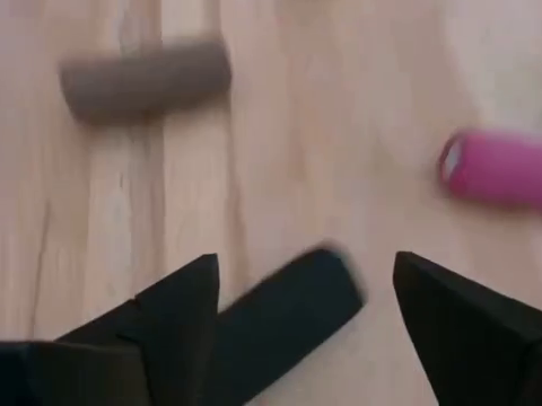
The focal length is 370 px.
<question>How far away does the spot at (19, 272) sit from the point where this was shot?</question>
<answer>20.5 cm</answer>
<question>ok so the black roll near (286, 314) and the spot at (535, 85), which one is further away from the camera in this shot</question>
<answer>The spot at (535, 85)</answer>
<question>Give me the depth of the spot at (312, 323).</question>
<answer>17.8 cm</answer>
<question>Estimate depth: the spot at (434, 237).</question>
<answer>23.3 cm</answer>
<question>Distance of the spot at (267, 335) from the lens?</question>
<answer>17.3 cm</answer>
